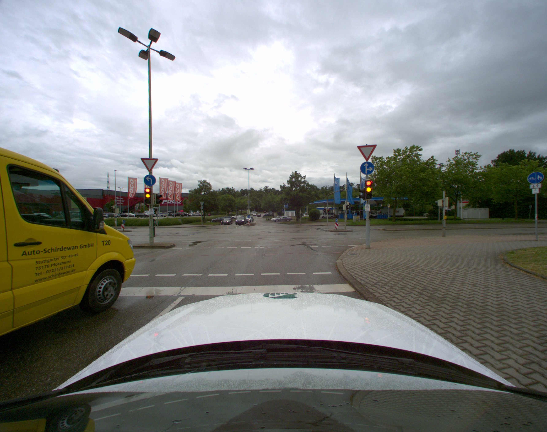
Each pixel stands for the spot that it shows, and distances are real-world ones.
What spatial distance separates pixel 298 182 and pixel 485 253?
38704mm

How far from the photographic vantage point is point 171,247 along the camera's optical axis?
1072 centimetres

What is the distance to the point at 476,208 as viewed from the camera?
50.3 m

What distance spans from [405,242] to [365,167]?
14.5ft

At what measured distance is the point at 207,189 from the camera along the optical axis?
44216mm

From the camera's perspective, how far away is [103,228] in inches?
126

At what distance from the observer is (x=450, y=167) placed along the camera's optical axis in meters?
35.8

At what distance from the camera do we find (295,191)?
43226 mm

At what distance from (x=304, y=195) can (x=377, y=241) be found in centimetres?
2989

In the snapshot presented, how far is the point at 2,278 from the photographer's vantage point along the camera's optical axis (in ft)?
6.72

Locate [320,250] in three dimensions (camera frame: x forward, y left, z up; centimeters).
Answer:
(921, -192, -160)

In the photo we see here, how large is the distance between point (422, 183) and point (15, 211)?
35.5 meters

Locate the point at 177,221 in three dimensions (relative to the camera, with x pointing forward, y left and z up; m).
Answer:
(40.99, 19.92, -1.29)

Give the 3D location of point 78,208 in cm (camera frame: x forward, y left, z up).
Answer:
(292, 284, 9)

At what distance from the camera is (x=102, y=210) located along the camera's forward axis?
324 cm

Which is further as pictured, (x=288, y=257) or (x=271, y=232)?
(x=271, y=232)

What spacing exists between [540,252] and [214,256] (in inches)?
404

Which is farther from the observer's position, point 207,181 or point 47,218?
point 207,181

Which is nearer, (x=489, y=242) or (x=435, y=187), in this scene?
(x=489, y=242)

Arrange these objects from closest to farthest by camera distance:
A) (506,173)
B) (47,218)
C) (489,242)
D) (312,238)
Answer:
1. (47,218)
2. (489,242)
3. (312,238)
4. (506,173)

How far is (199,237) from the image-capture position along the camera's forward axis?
15554mm

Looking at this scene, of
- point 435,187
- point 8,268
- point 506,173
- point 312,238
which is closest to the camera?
point 8,268

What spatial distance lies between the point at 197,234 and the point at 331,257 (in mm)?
15345
